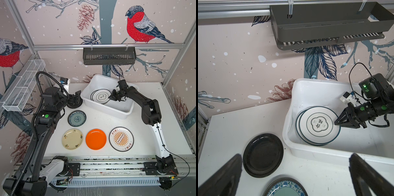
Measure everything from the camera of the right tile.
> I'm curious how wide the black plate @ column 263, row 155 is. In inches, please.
Probably around 5.8 in.
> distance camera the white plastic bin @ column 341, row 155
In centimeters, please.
The depth is 29.3 cm.
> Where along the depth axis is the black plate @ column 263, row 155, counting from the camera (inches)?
Approximately 16.8 in.
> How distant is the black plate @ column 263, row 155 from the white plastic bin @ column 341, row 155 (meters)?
Around 0.287 m.
